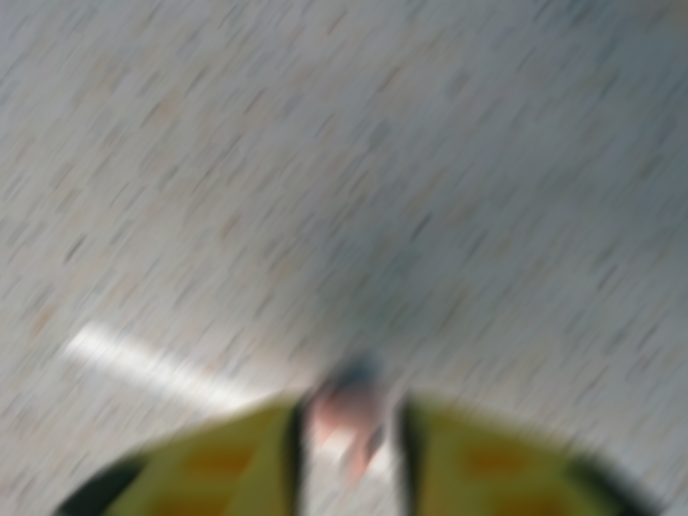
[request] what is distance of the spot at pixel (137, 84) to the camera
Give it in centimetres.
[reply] 11.9 centimetres.
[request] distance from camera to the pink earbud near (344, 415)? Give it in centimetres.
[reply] 11.9 centimetres.
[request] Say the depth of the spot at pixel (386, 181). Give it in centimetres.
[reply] 12.4 centimetres.
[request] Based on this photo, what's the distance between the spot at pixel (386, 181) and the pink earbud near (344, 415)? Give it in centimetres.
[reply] 6.8 centimetres.
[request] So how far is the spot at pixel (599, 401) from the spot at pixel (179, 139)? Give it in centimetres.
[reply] 15.3 centimetres.
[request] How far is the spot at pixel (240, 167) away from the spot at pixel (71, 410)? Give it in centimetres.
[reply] 9.3 centimetres.
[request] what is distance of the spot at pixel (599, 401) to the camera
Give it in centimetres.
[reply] 13.3 centimetres.
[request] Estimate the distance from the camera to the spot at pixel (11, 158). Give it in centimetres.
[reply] 12.1 centimetres.
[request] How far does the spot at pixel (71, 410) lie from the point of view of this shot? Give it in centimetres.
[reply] 13.1 centimetres.
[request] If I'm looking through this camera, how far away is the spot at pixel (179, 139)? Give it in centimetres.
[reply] 12.1 centimetres.
